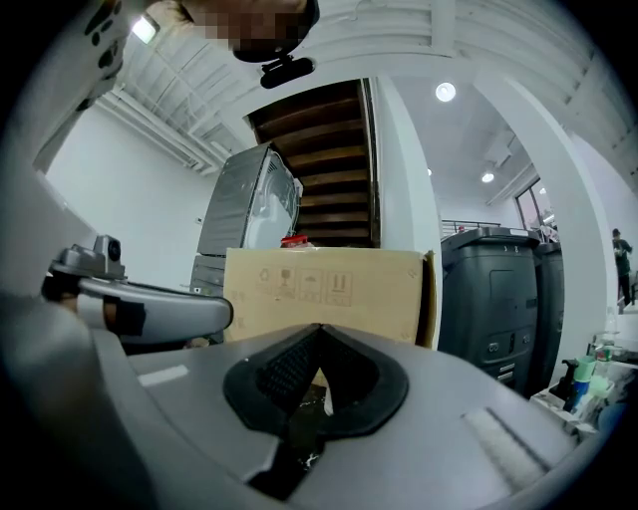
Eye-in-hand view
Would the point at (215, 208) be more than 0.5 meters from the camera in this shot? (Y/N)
Y
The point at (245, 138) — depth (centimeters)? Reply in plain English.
The distance between the lens and the point at (245, 138) is 143.6 centimeters.
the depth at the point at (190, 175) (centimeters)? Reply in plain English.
From the lens, the point at (190, 175) is about 178.2 centimeters away.
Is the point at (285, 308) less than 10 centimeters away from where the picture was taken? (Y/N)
N
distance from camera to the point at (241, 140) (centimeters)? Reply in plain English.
The point at (241, 140) has a depth from the camera of 146.2 centimeters.
